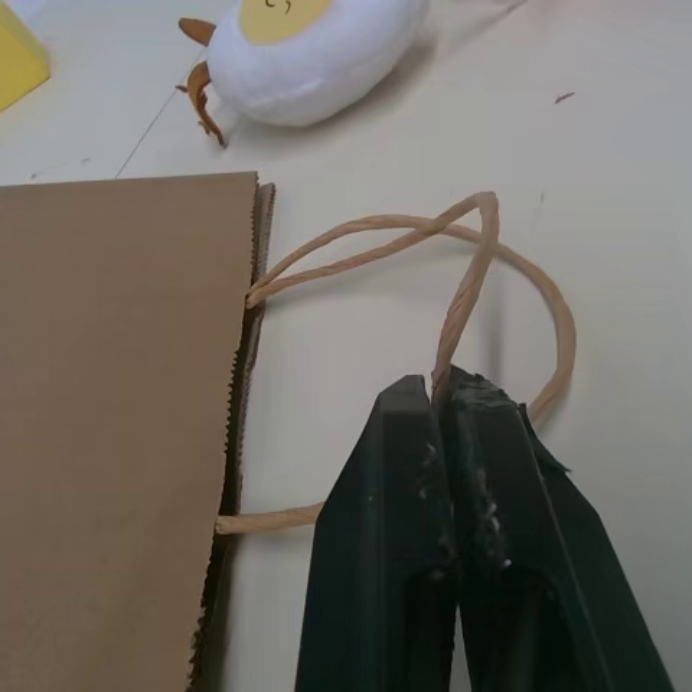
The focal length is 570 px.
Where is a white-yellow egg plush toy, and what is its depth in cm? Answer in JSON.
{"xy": [291, 61], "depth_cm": 20.6}
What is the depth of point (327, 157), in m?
0.217
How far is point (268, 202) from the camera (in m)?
0.209
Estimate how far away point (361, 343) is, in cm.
15.3
